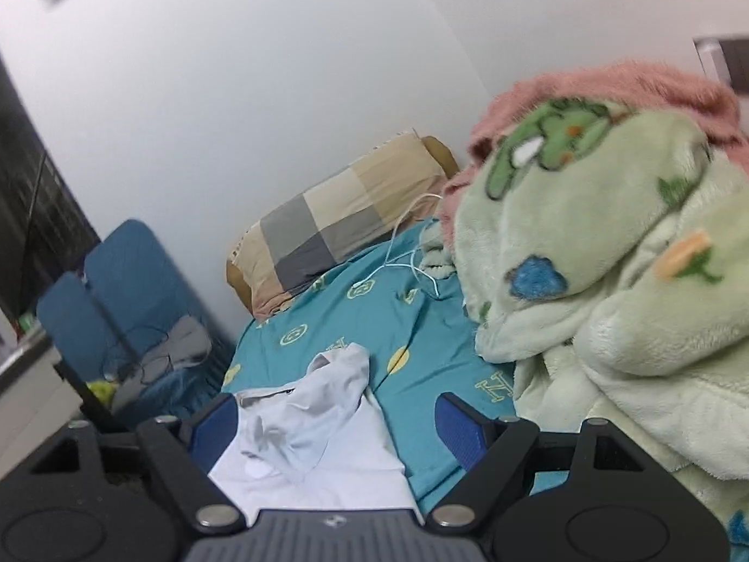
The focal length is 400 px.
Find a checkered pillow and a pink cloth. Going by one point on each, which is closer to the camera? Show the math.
Checkered pillow: at (317, 230), depth ≈ 115.1 cm
Pink cloth: at (635, 83), depth ≈ 32.0 cm
Comparison: 32.0 < 115.1
Closer: pink cloth
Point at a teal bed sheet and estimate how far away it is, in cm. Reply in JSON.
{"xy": [416, 333], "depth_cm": 65.5}
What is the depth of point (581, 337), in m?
0.267
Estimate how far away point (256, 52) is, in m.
1.182
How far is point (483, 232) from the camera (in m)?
0.460
